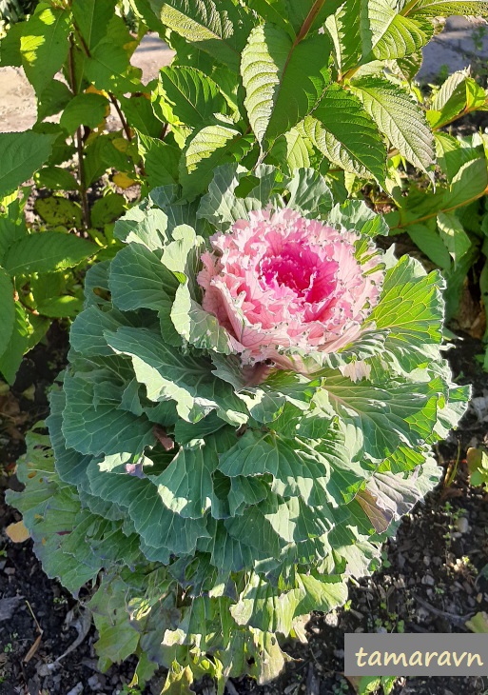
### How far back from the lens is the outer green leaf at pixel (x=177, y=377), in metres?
0.68

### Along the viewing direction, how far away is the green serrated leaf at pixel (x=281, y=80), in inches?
26

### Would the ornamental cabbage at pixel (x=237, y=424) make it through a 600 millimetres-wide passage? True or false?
True.

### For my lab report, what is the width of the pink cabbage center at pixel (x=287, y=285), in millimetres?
135

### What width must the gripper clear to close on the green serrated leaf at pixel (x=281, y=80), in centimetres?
6

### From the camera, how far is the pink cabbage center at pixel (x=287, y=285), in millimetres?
672

